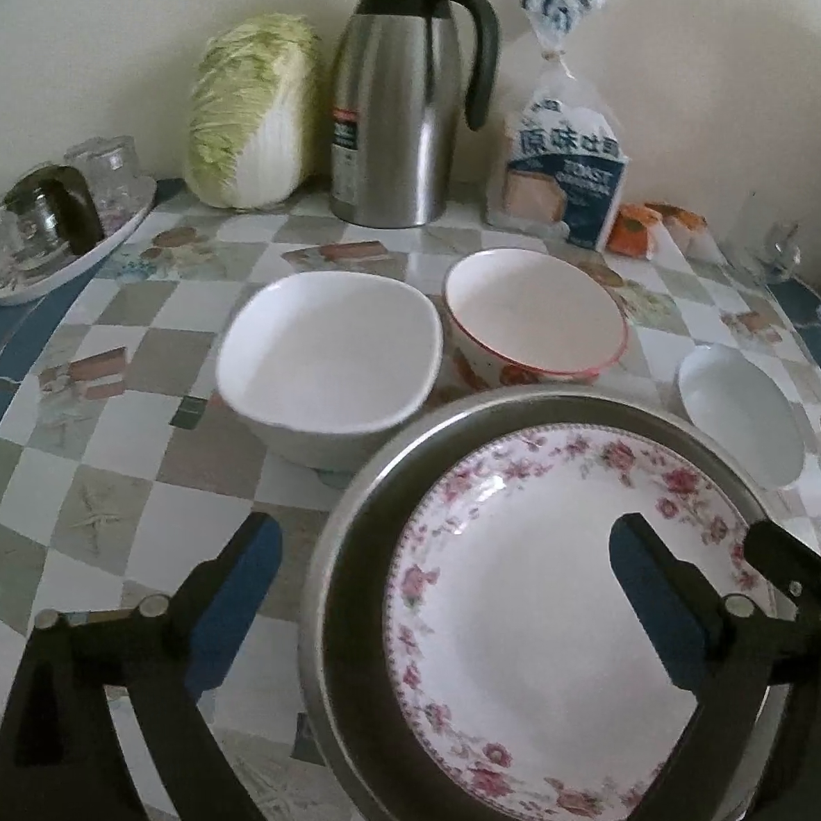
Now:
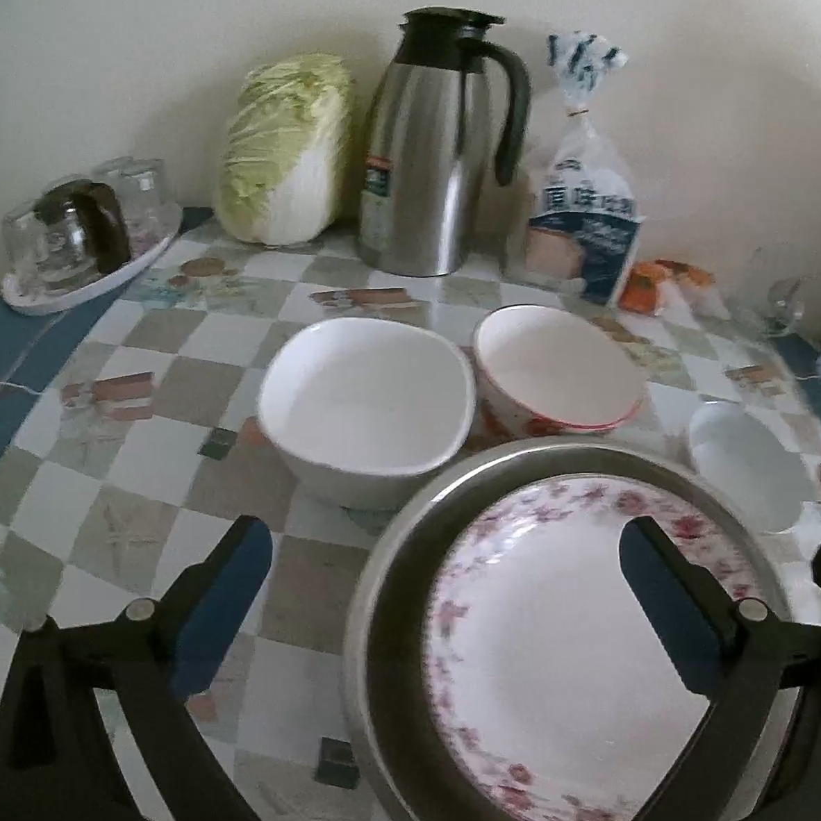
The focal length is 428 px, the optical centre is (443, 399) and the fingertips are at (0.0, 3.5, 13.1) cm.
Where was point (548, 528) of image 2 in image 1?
[526, 484]
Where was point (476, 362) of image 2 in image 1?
[448, 310]
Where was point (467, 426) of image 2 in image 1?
[433, 377]
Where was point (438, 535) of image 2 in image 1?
[402, 495]
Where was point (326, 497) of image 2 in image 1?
[296, 460]
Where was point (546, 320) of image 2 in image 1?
[522, 264]
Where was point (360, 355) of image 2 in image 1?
[323, 310]
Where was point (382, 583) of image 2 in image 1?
[339, 549]
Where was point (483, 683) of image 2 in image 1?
[455, 655]
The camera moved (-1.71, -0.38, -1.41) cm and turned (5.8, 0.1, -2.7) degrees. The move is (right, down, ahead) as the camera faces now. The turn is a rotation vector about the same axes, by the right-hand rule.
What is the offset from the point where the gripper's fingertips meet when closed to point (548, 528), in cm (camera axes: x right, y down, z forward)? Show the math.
In image 1: (526, 484)
Lens distortion: too large to triangulate
Estimated depth ≈ 20.8 cm
Right of the camera ≈ 5.4 cm
Down from the camera ≈ 6.6 cm
Offset = (right, down, depth) - fingertips = (5.4, 6.6, 20.8) - (0.0, 3.5, 13.1) = (5.4, 3.1, 7.7) cm
Would closing now pinch that exact spot? no
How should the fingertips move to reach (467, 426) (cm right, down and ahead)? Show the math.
In image 1: (433, 377)
Lens distortion: small
Corrected for the turn = (433, 377) rotated by (-5.8, -0.1, 2.7) degrees = (432, 420)
Disparity in x = 432 - 467 = -35 px
Pixels from centre = 432 - 443 = -11 px
Depth = (focal length × move right - pixels from centre × move ahead) / disparity = (428 × (-1.71) - (-11) × (-1.41)) / (-35) = (-731.88 - 15.51) / (-35) = -747.39 / (-35) = 21.4 cm
Right of the camera = (x - centre x) × depth / focal length = (467 - 443) × 21.4 / 428 = 1.2 cm
Down from the camera = (y - centre y) × depth / focal length = (426 - 399) × 21.4 / 428 = 1.3 cm
Offset = (right, down, depth) - fingertips = (1.2, 1.3, 21.4) - (0.0, 3.5, 13.1) = (1.2, -2.2, 8.3) cm
Would closing now pinch that exact spot? no
